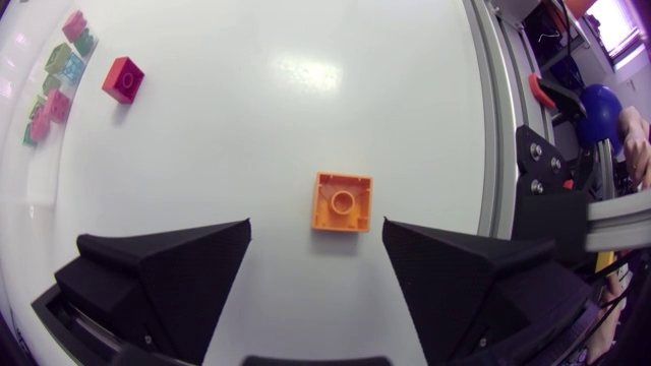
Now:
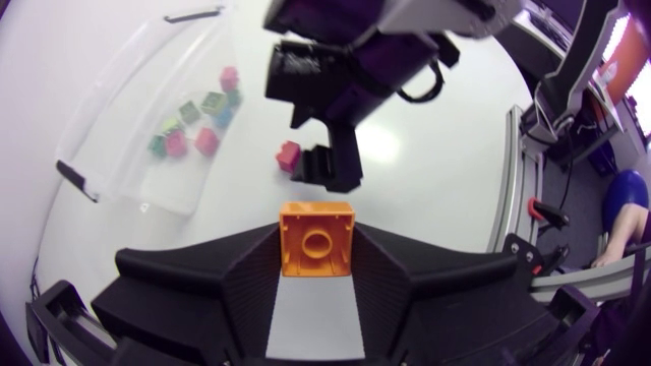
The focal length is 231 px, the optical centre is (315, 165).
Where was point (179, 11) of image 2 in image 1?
out of view
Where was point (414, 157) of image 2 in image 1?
[318, 26]
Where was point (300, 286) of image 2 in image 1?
hidden
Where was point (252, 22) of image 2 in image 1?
out of view
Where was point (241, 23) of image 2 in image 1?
out of view
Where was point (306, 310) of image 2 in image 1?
hidden
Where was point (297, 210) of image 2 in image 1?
moved
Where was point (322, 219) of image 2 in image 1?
moved
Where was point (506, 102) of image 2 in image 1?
out of view
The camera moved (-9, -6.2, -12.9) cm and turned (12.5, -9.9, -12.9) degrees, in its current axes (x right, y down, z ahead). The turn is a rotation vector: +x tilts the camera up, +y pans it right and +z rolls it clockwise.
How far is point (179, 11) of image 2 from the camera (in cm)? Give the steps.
Same point in image 1: out of view, so can't triangulate
Estimated depth ≈ 25.8 cm
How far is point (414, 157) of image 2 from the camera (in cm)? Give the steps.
Same point in image 1: (318, 26)
Lens distortion: too large to triangulate
Estimated depth ≈ 32.3 cm
